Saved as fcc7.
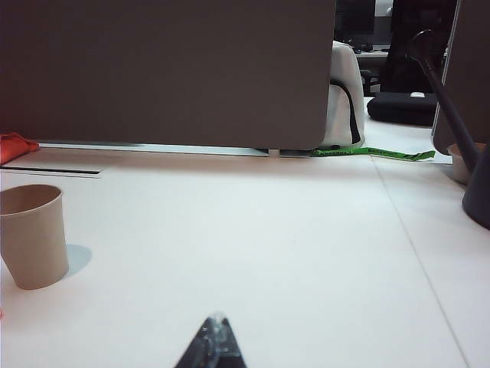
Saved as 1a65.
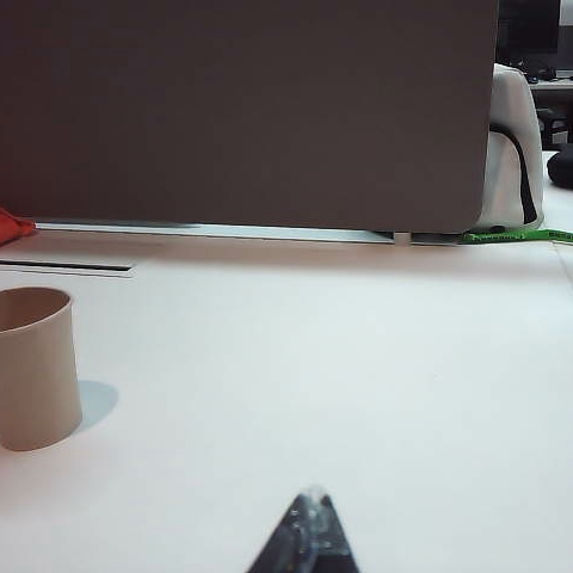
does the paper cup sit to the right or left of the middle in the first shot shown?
Left
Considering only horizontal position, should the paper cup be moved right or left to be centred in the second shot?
Right
